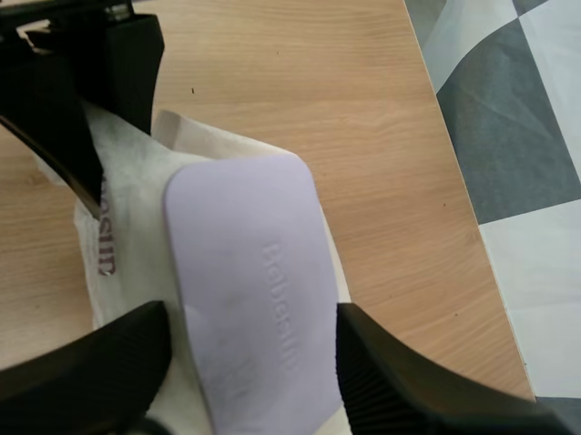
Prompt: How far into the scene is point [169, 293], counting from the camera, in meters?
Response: around 0.112 meters

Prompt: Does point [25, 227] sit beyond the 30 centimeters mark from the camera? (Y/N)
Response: N

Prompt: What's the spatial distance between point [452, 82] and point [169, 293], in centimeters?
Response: around 33.6 centimeters

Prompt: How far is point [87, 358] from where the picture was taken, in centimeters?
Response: around 7.7 centimeters

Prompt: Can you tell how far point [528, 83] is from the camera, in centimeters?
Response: around 28.8 centimeters

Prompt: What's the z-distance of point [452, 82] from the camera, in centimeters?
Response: around 33.8 centimeters

